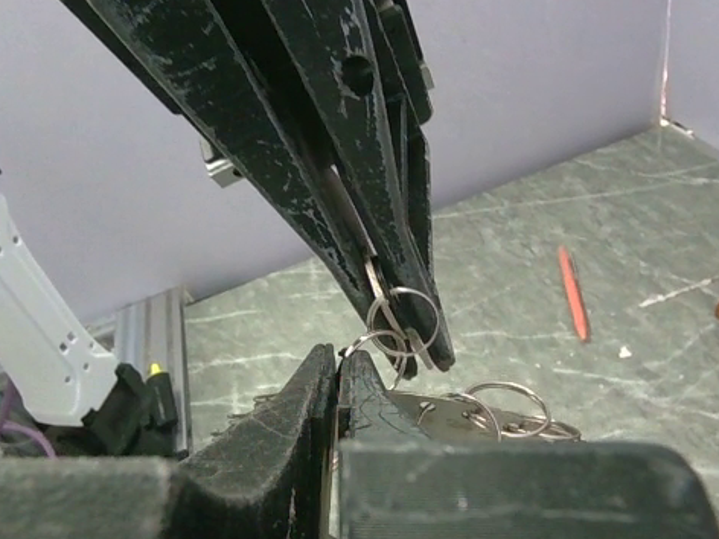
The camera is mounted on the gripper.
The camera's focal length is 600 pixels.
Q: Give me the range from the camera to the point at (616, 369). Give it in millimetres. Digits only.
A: 555
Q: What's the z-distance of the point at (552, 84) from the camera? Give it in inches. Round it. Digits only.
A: 31
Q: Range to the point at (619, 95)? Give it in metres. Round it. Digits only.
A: 0.83
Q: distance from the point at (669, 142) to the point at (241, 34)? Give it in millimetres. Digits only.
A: 805
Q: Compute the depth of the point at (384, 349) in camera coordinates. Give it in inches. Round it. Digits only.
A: 6
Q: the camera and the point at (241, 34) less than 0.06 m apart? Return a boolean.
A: false
